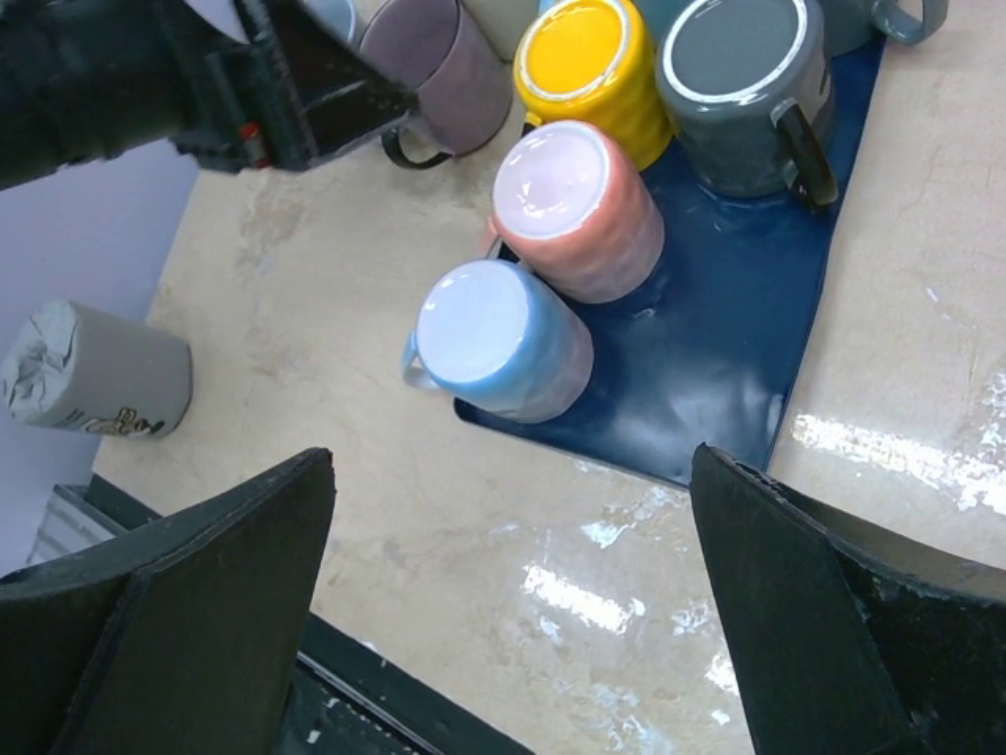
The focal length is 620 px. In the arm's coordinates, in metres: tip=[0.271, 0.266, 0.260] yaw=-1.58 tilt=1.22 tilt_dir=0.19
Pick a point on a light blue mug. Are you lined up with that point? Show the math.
Light blue mug: pixel (497, 342)
Spot straight below the gripper: (710, 525)
Offset right in the picture ≈ -0.087 m
Offset up in the picture ≈ 0.094 m
Picture right, in the arm's axes = (cos(yaw), sin(yaw)) = (cos(-1.58), sin(-1.58)) = (-0.009, -1.000)
Picture up, in the arm's axes = (-sin(yaw), cos(yaw)) = (1.000, -0.009)
Move = offset right × picture right + offset up × picture up = -0.087 × (-0.009, -1.000) + 0.094 × (1.000, -0.009) = (0.095, 0.086) m
New position = tip + move = (0.271, 0.266) + (0.095, 0.086) = (0.366, 0.352) m
Length of the move = √(0.095² + 0.086²) = 0.128 m
Lined up (within 0.02 m)? 0.128 ≥ 0.02, so no
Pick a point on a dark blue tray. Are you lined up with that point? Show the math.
Dark blue tray: pixel (700, 349)
Spot straight below the gripper: (710, 525)
Offset right in the picture ≈ 0.004 m
Offset up in the picture ≈ 0.104 m
Picture right, in the arm's axes = (cos(yaw), sin(yaw)) = (cos(-1.58), sin(-1.58)) = (-0.009, -1.000)
Picture up, in the arm's axes = (-sin(yaw), cos(yaw)) = (1.000, -0.009)
Move = offset right × picture right + offset up × picture up = 0.004 × (-0.009, -1.000) + 0.104 × (1.000, -0.009) = (0.104, -0.005) m
New position = tip + move = (0.271, 0.266) + (0.104, -0.005) = (0.375, 0.261) m
Length of the move = √(0.104² + (-0.005)²) = 0.104 m
Lined up (within 0.02 m)? 0.104 ≥ 0.02, so no
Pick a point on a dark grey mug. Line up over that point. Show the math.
Dark grey mug: pixel (742, 63)
Spot straight below the gripper: (710, 525)
Offset right in the picture ≈ 0.054 m
Offset up in the picture ≈ 0.219 m
Picture right, in the arm's axes = (cos(yaw), sin(yaw)) = (cos(-1.58), sin(-1.58)) = (-0.009, -1.000)
Picture up, in the arm's axes = (-sin(yaw), cos(yaw)) = (1.000, -0.009)
Move = offset right × picture right + offset up × picture up = 0.054 × (-0.009, -1.000) + 0.219 × (1.000, -0.009) = (0.219, -0.056) m
New position = tip + move = (0.271, 0.266) + (0.219, -0.056) = (0.490, 0.210) m
Length of the move = √(0.219² + (-0.056)²) = 0.226 m
Already lined up (within 0.02 m)? 0.226 ≥ 0.02, so no
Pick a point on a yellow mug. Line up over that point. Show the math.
Yellow mug: pixel (585, 55)
Spot straight below the gripper: (710, 525)
Offset right in the picture ≈ -0.028 m
Offset up in the picture ≈ 0.261 m
Picture right, in the arm's axes = (cos(yaw), sin(yaw)) = (cos(-1.58), sin(-1.58)) = (-0.009, -1.000)
Picture up, in the arm's axes = (-sin(yaw), cos(yaw)) = (1.000, -0.009)
Move = offset right × picture right + offset up × picture up = -0.028 × (-0.009, -1.000) + 0.261 × (1.000, -0.009) = (0.261, 0.026) m
New position = tip + move = (0.271, 0.266) + (0.261, 0.026) = (0.532, 0.292) m
Length of the move = √(0.261² + 0.026²) = 0.262 m
Already lined up (within 0.02 m)? 0.262 ≥ 0.02, so no
